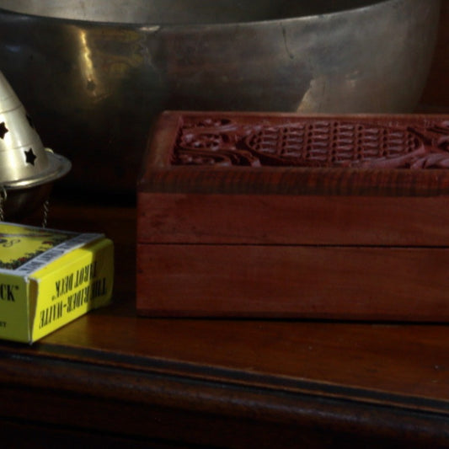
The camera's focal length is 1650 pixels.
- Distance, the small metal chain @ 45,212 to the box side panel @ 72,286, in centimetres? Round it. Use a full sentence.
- The distance separating the small metal chain @ 45,212 and the box side panel @ 72,286 is roughly 12 centimetres.
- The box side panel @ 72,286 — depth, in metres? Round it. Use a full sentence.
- The estimated depth of the box side panel @ 72,286 from the camera is 0.82 metres.
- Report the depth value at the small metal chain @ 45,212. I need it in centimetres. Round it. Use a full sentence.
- The small metal chain @ 45,212 sits 93 centimetres from the camera.
